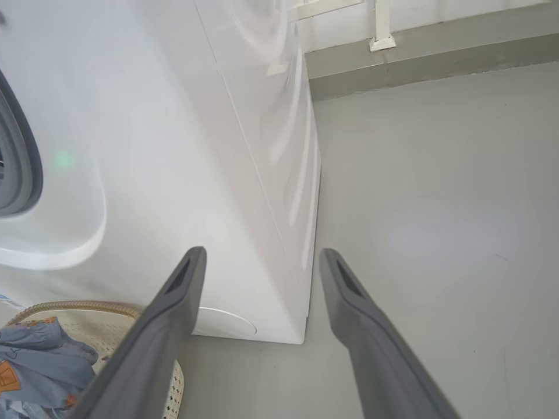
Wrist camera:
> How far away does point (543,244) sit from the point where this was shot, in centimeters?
Estimated at 42.3cm.
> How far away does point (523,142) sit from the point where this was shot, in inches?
I'd estimate 22.5in.
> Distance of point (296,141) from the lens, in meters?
0.394m from the camera.
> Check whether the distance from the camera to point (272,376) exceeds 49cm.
No
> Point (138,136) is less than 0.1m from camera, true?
No
